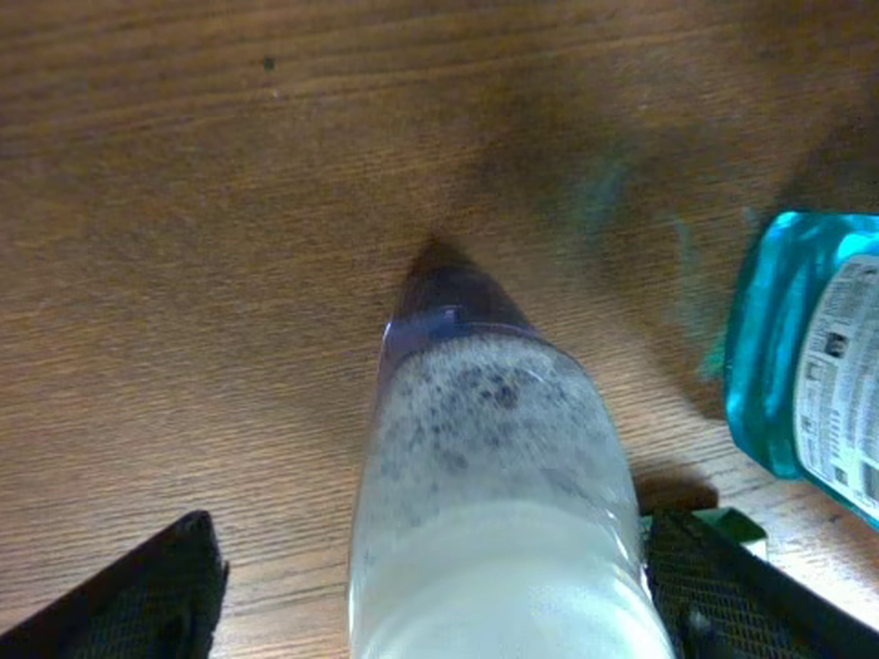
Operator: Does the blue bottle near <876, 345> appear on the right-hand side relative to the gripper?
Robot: Yes.
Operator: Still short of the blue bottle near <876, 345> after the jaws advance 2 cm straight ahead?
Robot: Yes.
